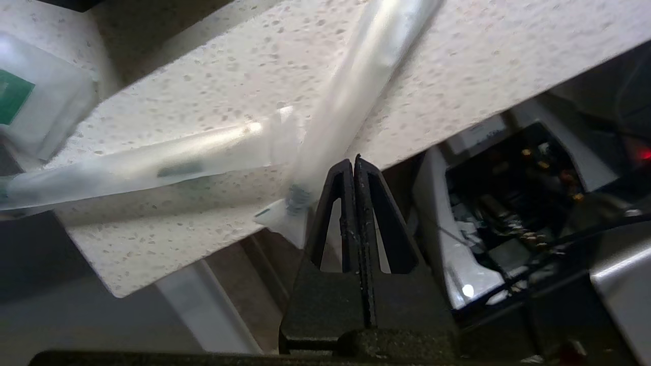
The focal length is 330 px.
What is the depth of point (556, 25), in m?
0.19
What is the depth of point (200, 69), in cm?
20.5
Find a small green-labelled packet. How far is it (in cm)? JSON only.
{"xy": [30, 101], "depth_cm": 19.2}
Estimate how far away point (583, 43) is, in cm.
19.3
